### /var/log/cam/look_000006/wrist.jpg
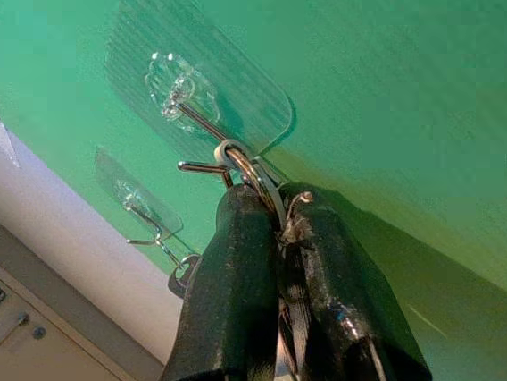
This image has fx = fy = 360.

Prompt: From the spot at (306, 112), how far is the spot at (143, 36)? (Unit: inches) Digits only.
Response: 2

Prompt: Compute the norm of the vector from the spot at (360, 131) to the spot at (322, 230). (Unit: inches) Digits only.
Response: 1

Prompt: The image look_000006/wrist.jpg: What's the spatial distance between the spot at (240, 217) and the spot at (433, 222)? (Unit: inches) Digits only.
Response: 2

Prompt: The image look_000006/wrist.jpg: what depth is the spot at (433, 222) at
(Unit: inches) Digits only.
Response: 4

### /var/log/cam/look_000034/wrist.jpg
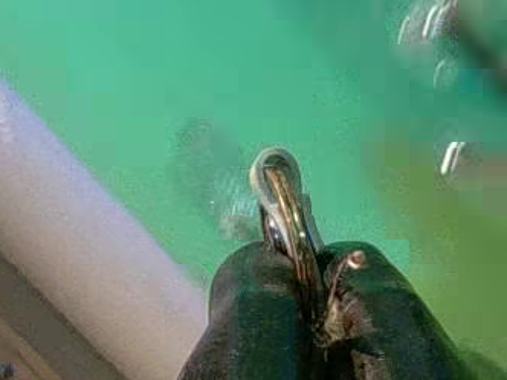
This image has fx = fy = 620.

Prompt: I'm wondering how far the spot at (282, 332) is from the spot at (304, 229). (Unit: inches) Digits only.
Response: 1

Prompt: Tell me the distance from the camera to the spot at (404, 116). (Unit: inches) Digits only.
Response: 4

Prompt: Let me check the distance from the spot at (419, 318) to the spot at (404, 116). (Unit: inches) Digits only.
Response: 2

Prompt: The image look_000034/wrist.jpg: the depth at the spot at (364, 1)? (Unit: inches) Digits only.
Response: 4

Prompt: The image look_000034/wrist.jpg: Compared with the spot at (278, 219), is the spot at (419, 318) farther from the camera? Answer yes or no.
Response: No.

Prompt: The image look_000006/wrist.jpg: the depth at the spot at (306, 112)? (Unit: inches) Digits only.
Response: 4

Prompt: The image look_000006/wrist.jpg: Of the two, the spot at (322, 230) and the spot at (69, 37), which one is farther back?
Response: spot at (69, 37)

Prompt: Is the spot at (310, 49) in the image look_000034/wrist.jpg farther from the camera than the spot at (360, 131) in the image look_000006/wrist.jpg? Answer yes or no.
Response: Yes.

